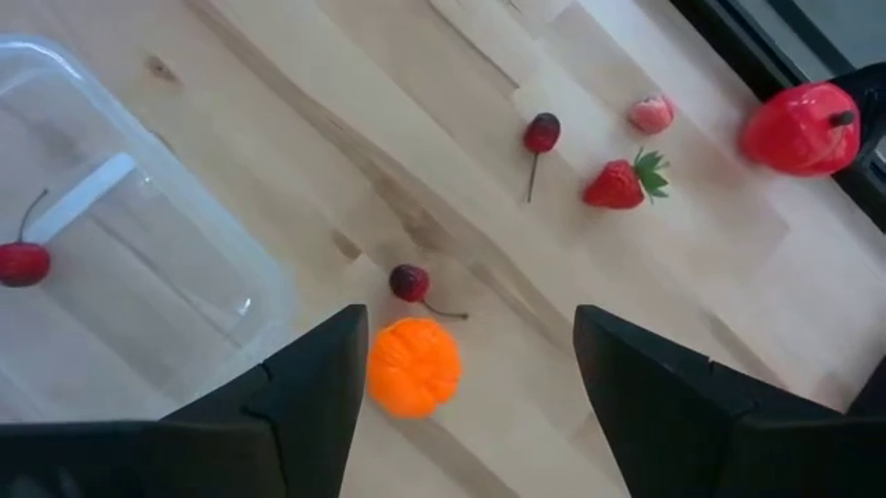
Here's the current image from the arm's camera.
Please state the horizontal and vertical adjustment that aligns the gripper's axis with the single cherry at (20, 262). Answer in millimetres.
It's 216 millimetres left and 27 millimetres down.
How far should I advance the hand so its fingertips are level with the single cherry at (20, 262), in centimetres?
That'd be 10.5 centimetres.
